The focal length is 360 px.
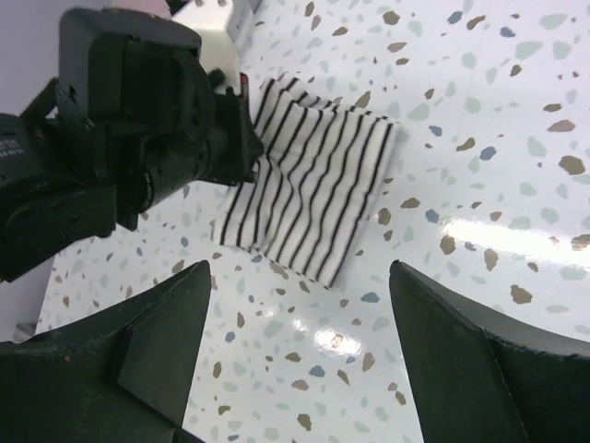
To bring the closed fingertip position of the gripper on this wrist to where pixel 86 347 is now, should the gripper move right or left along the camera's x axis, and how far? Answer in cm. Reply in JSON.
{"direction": "left", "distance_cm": 3.7}

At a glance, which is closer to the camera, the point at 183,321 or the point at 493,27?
the point at 183,321

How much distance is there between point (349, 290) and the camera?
399mm

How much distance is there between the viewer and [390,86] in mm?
409

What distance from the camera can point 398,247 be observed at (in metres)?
0.383

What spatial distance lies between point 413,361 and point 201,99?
19.6 cm

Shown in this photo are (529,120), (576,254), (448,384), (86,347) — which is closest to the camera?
(86,347)

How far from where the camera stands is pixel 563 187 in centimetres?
32.8

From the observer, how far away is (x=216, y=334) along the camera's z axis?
0.464 m

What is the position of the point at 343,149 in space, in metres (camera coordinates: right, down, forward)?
(0.047, -0.089, 0.420)

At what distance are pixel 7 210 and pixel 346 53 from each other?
1.263 feet

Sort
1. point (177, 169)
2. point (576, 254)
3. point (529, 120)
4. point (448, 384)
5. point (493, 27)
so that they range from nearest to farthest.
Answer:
1. point (448, 384)
2. point (177, 169)
3. point (576, 254)
4. point (529, 120)
5. point (493, 27)

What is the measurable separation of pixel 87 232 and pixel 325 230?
258 mm

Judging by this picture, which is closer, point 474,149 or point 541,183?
point 541,183

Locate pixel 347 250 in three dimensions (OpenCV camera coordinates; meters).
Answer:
(0.050, 0.026, 0.405)

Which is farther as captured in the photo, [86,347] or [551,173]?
[551,173]

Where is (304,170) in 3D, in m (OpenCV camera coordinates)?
(0.003, -0.068, 0.435)

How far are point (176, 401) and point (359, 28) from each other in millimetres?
450

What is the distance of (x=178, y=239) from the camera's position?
510mm

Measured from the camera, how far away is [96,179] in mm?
204

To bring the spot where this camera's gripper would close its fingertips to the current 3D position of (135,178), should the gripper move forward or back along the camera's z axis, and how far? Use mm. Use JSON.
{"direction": "forward", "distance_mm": 80}

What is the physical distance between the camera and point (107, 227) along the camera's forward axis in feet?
0.728

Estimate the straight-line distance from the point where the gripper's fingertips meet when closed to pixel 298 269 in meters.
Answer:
0.277

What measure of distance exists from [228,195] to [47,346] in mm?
416

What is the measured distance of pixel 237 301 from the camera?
0.457 metres

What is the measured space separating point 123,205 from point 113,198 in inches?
1.15

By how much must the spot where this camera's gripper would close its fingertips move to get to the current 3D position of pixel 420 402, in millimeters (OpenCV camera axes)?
(38, 36, -39)
